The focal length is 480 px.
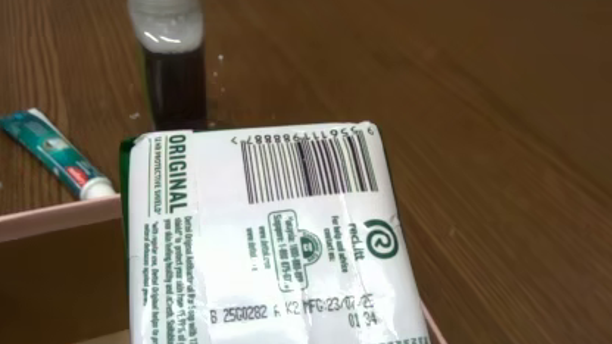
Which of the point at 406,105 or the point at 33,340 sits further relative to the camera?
the point at 406,105

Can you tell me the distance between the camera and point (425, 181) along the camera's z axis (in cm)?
37.6

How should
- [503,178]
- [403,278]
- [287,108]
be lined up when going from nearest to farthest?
[403,278] → [503,178] → [287,108]

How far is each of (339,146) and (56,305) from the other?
190 mm

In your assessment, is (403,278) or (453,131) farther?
(453,131)

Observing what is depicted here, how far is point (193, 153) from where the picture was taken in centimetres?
9.0

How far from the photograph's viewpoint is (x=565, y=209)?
0.370 m

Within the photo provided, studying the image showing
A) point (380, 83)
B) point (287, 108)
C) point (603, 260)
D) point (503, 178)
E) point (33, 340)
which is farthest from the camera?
point (380, 83)

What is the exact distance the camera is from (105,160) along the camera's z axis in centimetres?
35.2

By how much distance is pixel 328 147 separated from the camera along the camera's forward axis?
9.3 centimetres

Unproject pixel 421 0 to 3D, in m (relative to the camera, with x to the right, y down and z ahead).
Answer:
(0.128, -0.189, 0.543)

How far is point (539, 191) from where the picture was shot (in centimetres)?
38.1

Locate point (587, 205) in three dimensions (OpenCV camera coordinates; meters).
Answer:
(0.221, 0.026, 0.375)

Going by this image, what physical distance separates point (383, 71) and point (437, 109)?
7.3cm

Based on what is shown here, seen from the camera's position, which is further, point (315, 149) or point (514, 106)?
point (514, 106)

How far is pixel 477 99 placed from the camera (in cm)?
47.2

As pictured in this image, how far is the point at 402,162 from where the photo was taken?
39.0cm

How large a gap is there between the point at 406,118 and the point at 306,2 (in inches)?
9.30

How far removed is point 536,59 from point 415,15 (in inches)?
6.88

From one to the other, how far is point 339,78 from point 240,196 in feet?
1.308

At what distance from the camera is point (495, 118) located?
17.77 inches

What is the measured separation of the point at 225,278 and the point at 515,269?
29.1 cm

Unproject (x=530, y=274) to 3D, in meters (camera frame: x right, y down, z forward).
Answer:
(0.151, 0.069, 0.319)
